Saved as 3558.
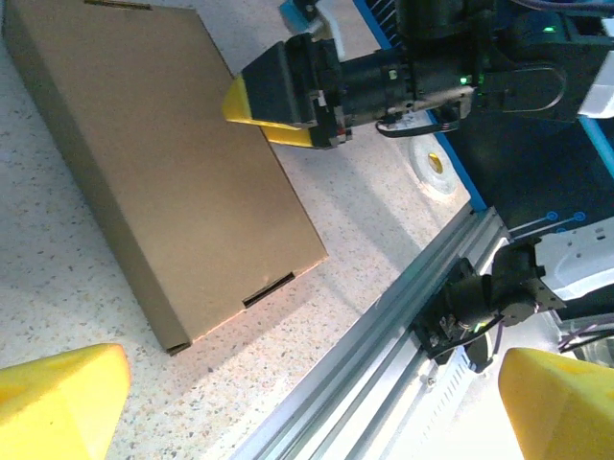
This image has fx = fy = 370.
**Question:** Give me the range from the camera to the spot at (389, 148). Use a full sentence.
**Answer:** As far as I can tell, the spot at (389, 148) is 60.1 cm from the camera.

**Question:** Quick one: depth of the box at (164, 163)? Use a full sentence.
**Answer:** Relative to the camera, the box at (164, 163) sits at a depth of 28.6 cm.

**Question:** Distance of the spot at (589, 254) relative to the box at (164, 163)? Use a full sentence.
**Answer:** The 3D distance between the box at (164, 163) and the spot at (589, 254) comes to 42.2 cm.

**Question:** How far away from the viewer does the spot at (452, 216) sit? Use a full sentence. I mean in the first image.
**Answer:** Along the camera's viewing axis, the spot at (452, 216) is 65.1 cm out.

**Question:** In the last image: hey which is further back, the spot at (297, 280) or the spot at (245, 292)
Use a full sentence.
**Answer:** Of the spot at (297, 280) and the spot at (245, 292), the one with the larger depth is the spot at (297, 280).

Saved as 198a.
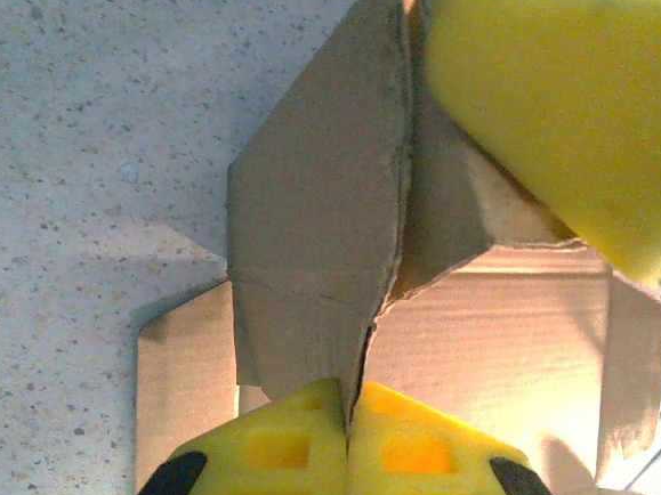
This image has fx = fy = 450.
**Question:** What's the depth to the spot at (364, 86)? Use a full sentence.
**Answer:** From the viewpoint of this photo, the spot at (364, 86) is 8.1 cm away.

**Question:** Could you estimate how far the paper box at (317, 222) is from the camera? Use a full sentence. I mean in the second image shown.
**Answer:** The z-distance from the camera to the paper box at (317, 222) is 10.6 cm.

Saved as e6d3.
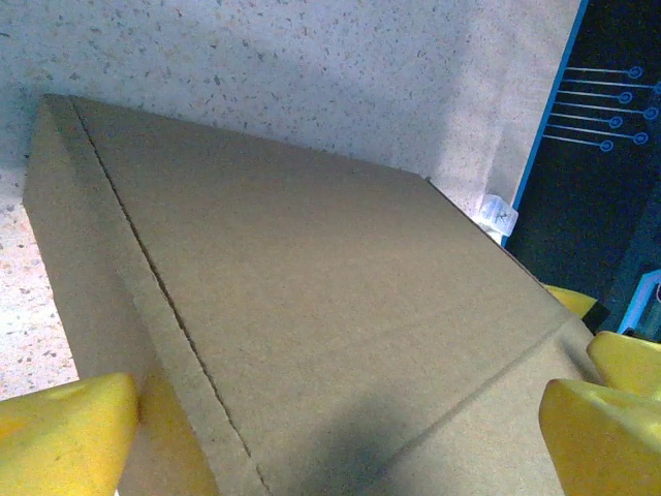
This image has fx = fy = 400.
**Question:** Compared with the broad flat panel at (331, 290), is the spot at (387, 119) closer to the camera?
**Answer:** no

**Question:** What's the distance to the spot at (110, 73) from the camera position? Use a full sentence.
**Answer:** The spot at (110, 73) is at a depth of 17.2 cm.

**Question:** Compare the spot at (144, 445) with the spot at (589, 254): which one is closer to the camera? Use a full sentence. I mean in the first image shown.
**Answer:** In the depth comparison of the spot at (144, 445) and the spot at (589, 254), the closer one is the spot at (144, 445).

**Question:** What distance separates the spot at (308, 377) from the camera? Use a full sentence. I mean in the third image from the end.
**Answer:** The spot at (308, 377) has a depth from the camera of 36.2 cm.

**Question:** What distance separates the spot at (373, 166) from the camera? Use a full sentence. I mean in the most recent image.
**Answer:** The spot at (373, 166) is at a depth of 30.7 cm.

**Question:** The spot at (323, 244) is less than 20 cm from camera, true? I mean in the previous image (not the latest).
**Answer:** yes

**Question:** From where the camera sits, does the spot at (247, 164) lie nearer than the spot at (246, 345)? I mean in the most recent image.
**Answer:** no

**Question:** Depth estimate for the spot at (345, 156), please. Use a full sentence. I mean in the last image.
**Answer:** The image puts the spot at (345, 156) at a depth of 30.6 cm.

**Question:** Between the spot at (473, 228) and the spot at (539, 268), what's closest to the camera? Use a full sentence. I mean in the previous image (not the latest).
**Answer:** For the spot at (473, 228) versus the spot at (539, 268), closer to the camera is the spot at (473, 228).

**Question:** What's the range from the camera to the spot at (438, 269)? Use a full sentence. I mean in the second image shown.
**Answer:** The distance between the lens and the spot at (438, 269) is 7.0 cm.

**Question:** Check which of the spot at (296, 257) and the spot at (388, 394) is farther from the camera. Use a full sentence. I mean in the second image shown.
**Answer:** Comparing how far the spot at (296, 257) and the spot at (388, 394) are from the camera, the farther is the spot at (296, 257).

